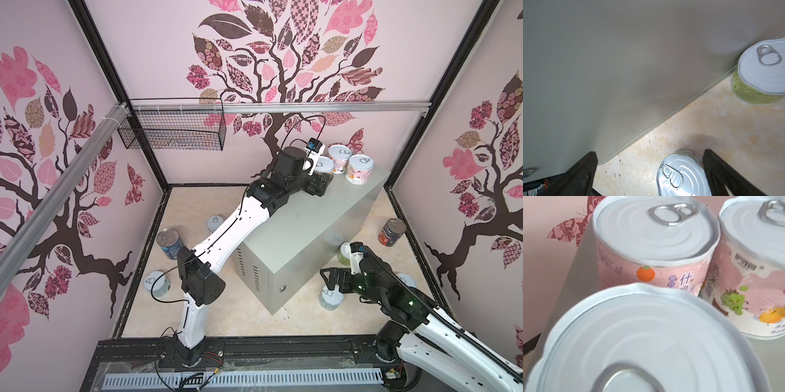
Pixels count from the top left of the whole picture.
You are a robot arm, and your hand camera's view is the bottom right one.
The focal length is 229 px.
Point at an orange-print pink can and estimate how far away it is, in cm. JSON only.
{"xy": [655, 233], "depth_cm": 12.8}
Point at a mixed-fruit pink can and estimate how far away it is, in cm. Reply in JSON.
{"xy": [781, 244], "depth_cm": 12.8}
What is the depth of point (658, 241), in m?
0.124
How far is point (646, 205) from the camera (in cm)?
14.7
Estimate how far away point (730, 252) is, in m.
0.132
